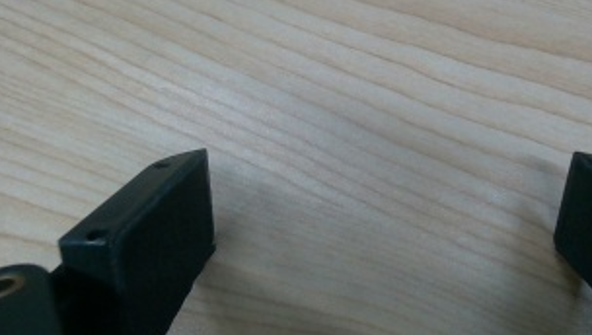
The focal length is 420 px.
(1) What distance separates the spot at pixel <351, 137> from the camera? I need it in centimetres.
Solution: It's roughly 11.3 cm from the lens.
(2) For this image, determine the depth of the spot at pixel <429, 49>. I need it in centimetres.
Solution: The spot at pixel <429, 49> sits about 12.3 cm away.
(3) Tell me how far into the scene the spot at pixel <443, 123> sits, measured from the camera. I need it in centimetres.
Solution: It's 11.1 cm away.
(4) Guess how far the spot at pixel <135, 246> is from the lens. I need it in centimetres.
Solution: Somewhere near 6.5 cm.
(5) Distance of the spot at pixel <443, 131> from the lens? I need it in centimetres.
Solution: I'd say 11.0 cm.
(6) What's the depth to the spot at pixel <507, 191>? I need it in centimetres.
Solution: Around 10.1 cm.
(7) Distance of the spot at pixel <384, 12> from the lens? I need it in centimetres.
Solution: I'd estimate 13.1 cm.
